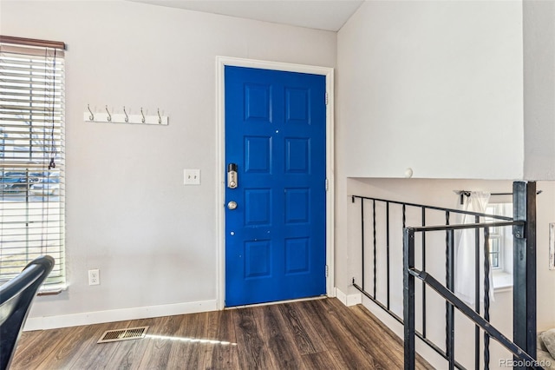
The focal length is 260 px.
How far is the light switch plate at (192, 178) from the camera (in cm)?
213.7
